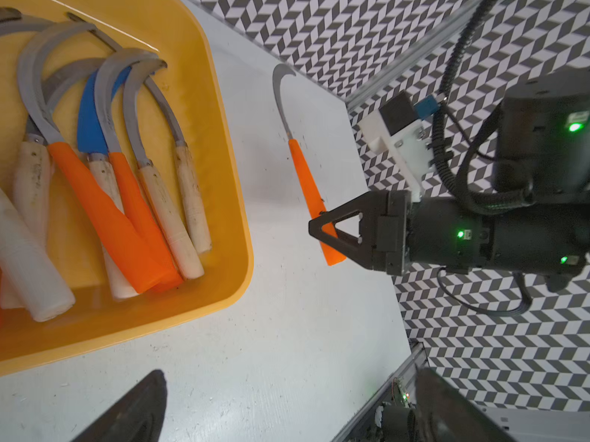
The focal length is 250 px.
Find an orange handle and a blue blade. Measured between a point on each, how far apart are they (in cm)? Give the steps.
Orange handle: pixel (126, 246), depth ≈ 22.4 cm
Blue blade: pixel (91, 139), depth ≈ 25.6 cm
Difference in the image plane ≈ 11.4 cm
Depth difference = 25.6 − 22.4 = 3.2 cm
Total distance = √(difference in the image plane² + depth difference²) = √(11.4² + 3.2²) = 11.8 cm
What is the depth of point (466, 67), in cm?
59.2
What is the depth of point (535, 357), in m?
0.534
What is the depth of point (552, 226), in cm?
17.0
